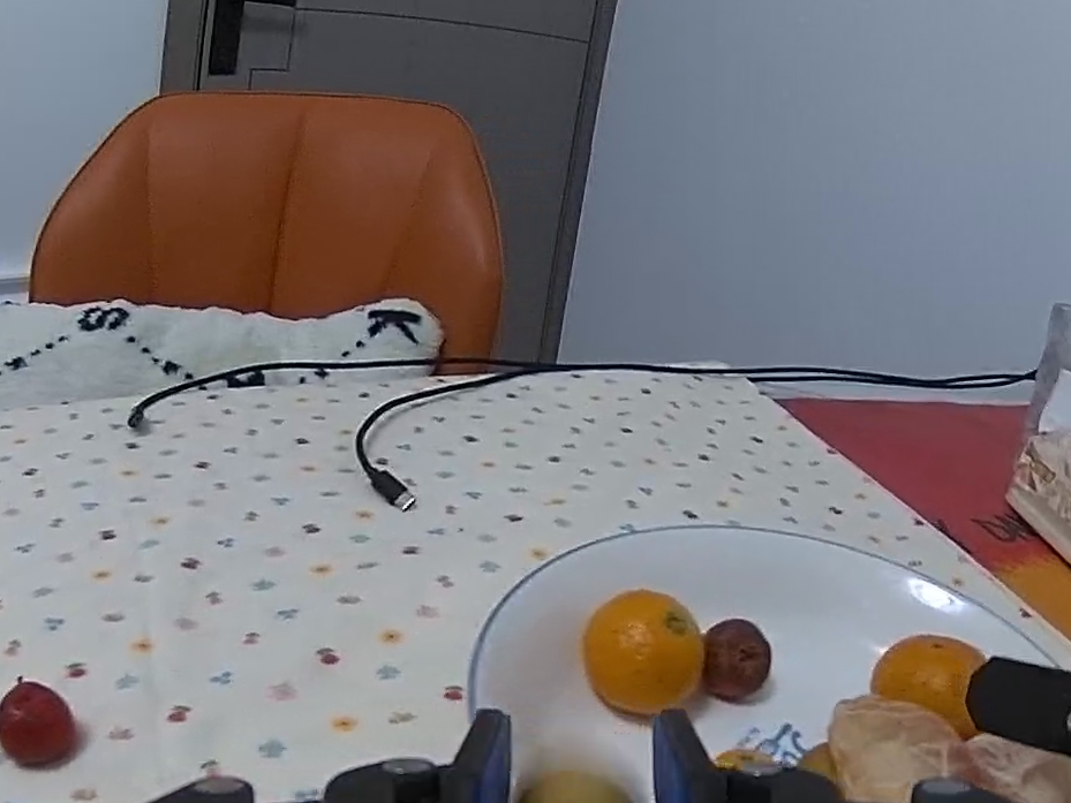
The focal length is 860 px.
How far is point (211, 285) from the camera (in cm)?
78.2
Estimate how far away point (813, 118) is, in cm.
114.0
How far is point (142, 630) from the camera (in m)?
0.271
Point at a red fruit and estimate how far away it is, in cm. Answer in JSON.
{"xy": [35, 726], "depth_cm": 20.4}
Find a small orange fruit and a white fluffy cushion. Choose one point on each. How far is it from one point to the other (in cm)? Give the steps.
Small orange fruit: at (643, 643), depth ≈ 25.6 cm
White fluffy cushion: at (22, 351), depth ≈ 63.6 cm
Offset in the image plane ≈ 55.8 cm
Depth offset = 63.6 - 25.6 = 38.0 cm
Straight-line distance = √(offset in the image plane² + depth offset²) = √(55.8² + 38.0²) = 67.5 cm
